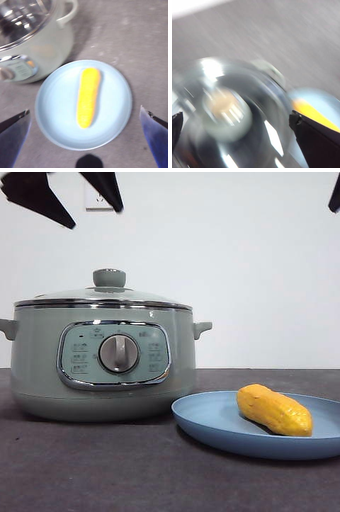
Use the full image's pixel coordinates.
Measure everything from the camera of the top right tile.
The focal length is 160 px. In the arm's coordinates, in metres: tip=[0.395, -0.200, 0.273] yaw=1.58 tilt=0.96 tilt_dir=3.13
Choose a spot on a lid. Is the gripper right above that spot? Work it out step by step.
Lid: at (224, 112)
Where the gripper would land: (234, 163)
Offset right in the image ≈ -0.017 m
Offset up in the image ≈ 0.047 m
Image right, in the arm's axes = (cos(yaw), sin(yaw)) = (cos(1.58), sin(1.58)) = (-0.009, 1.000)
Image up, in the arm's axes = (-sin(yaw), cos(yaw)) = (-1.000, -0.009)
Move = offset right × image right + offset up × image up = -0.017 × (-0.009, 1.000) + 0.047 × (-1.000, -0.009) = (-0.047, -0.017) m
Goal = tip + move = (0.395, -0.200) + (-0.047, -0.017) = (0.348, -0.217) m
Length of the move = √((-0.047)² + (-0.017)²) = 0.050 m
Lined up (within 0.02 m)? 0.050 ≥ 0.02, so no
